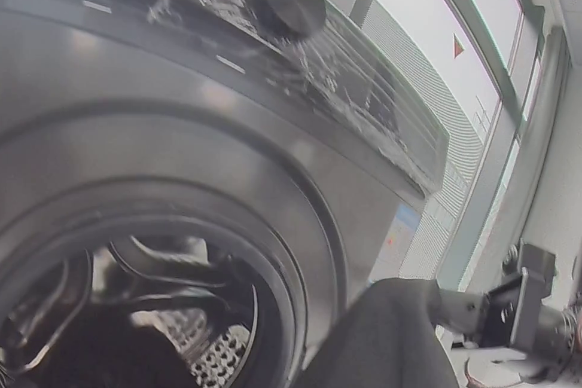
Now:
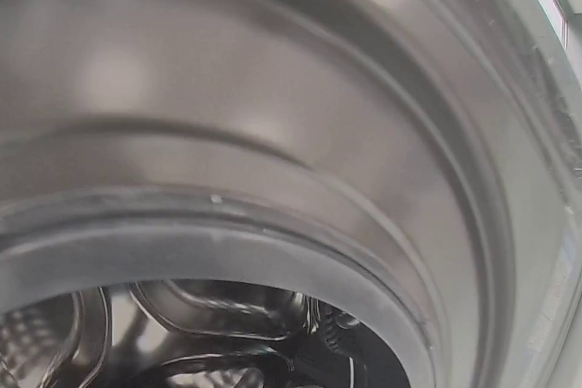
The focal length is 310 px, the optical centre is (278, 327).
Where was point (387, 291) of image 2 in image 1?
[248, 241]
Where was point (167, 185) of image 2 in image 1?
[156, 203]
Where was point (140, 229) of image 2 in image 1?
[148, 218]
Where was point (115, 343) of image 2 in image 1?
[94, 286]
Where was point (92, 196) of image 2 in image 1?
[132, 207]
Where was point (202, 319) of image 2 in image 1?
[159, 268]
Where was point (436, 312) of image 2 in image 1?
[284, 253]
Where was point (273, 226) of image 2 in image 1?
[194, 215]
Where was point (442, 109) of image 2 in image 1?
[276, 156]
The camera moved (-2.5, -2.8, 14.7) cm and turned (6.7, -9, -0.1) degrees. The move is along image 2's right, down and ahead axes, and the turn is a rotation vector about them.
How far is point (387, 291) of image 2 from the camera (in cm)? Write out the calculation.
Same point in image 1: (248, 241)
Lens distortion: small
Corrected for the turn = (248, 241) rotated by (-6.7, 9, 0.1) degrees = (297, 279)
Parallax in x = 297 - 387 = -90 px
Pixels from centre = 297 - 278 = 19 px
Depth = (focal length × move right - pixels from centre × move ahead) / parallax = (310 × (-2.5) - 19 × 14.7) / (-90) = (-775 - 279.3) / (-90) = -1054.3 / (-90) = 11.7 cm
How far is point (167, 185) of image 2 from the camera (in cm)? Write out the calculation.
Same point in image 1: (156, 203)
Lens distortion: too large to triangulate
Estimated depth ≈ 6.6 cm
